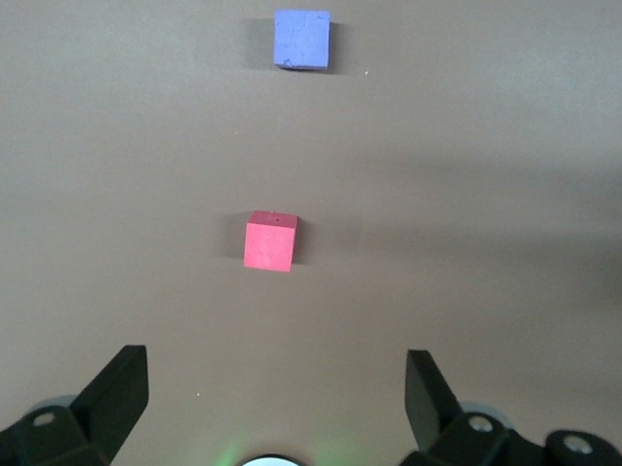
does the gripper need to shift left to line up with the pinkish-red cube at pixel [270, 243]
yes
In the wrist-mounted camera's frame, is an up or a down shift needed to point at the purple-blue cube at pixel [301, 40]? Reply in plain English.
Should be up.
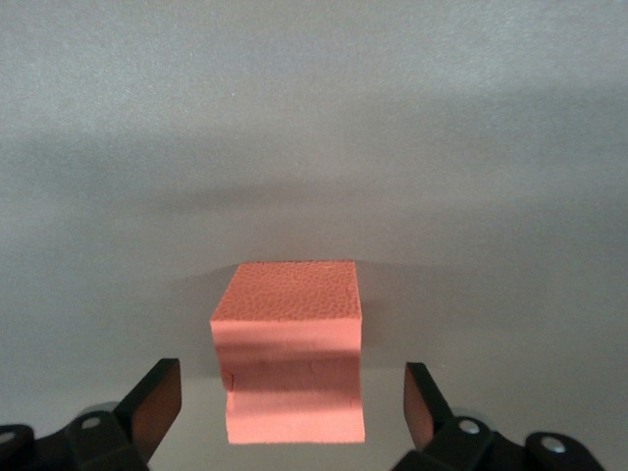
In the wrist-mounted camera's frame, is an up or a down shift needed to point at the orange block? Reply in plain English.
Should be up.
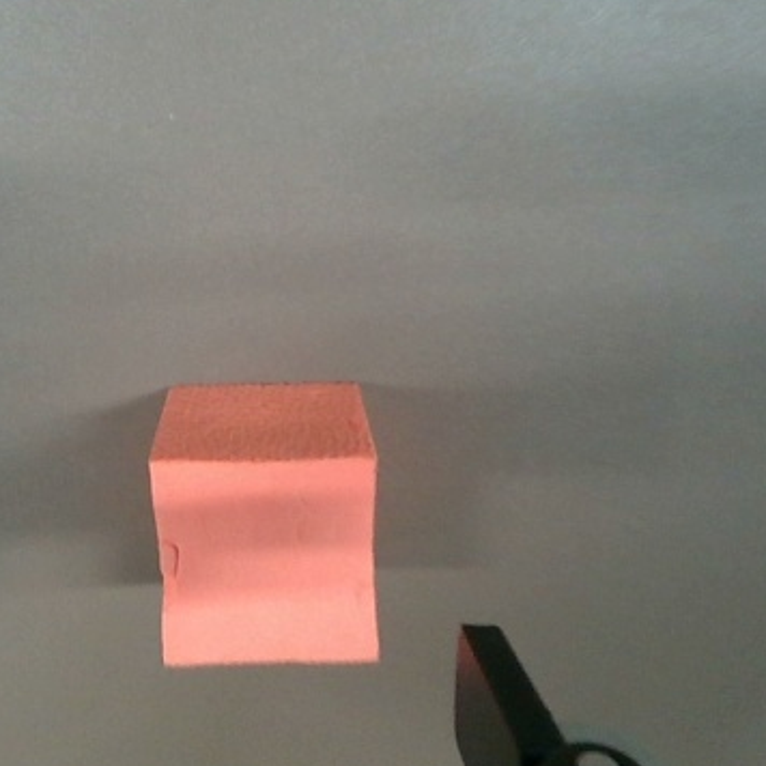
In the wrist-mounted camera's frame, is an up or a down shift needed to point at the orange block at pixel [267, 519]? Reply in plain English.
Should be up.
